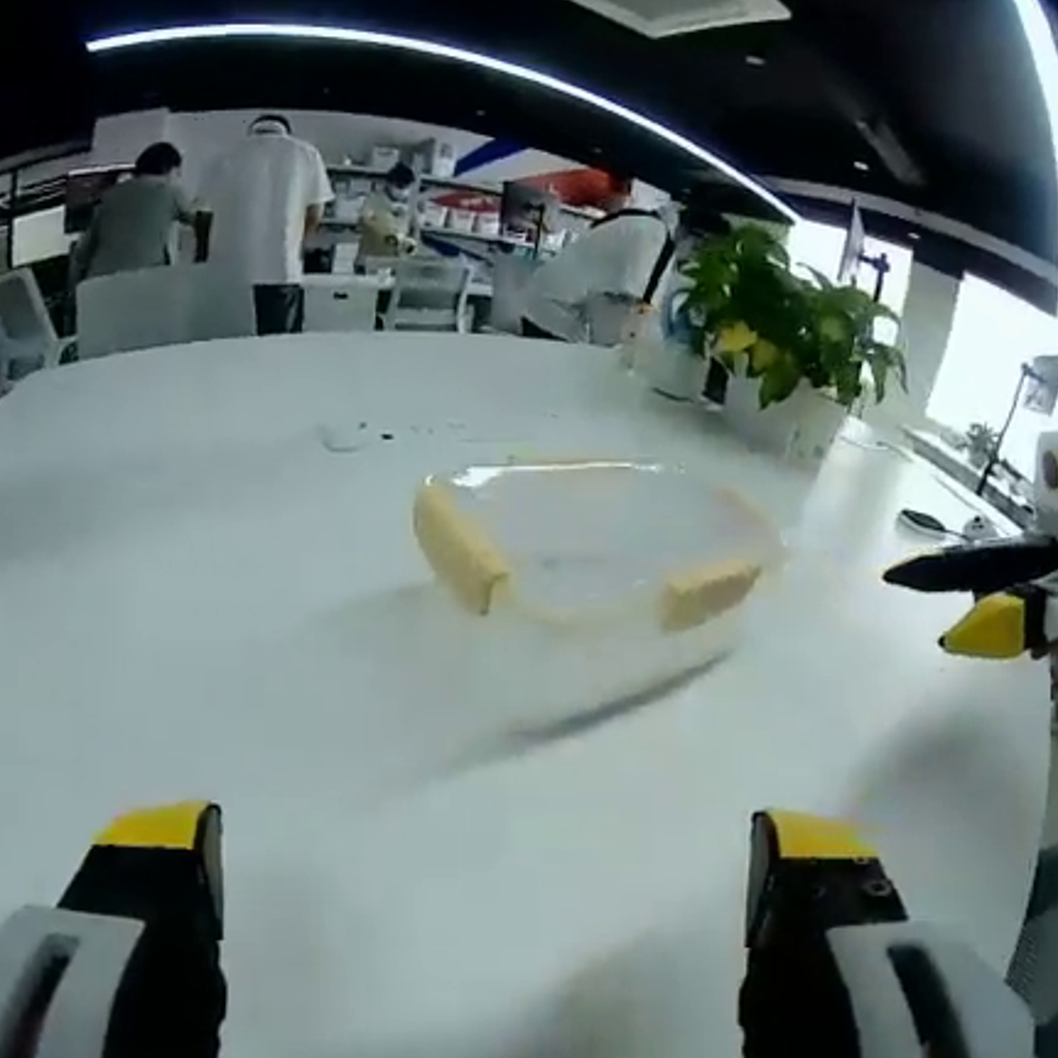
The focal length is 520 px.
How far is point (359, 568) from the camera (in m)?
0.287
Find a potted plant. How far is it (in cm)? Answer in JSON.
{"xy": [791, 339], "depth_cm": 57.3}
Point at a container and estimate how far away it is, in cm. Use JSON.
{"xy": [602, 578], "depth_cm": 18.1}
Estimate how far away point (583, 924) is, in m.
0.143
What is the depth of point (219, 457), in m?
0.383
